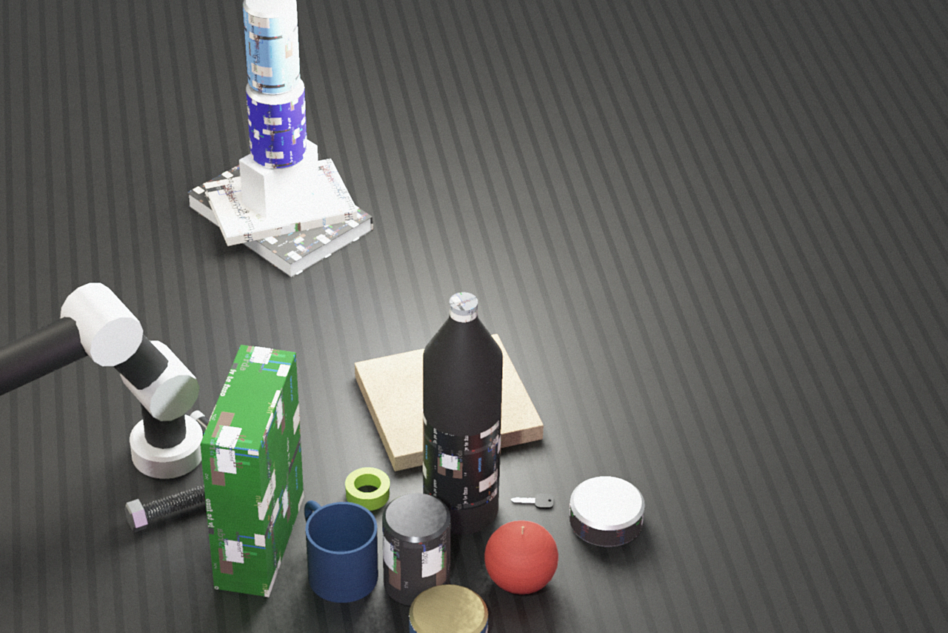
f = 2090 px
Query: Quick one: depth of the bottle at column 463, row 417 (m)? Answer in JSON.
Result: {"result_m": 2.27}
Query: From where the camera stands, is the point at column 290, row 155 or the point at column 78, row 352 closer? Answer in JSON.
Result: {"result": "point at column 78, row 352"}
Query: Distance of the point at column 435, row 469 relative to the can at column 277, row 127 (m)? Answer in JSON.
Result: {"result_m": 0.58}
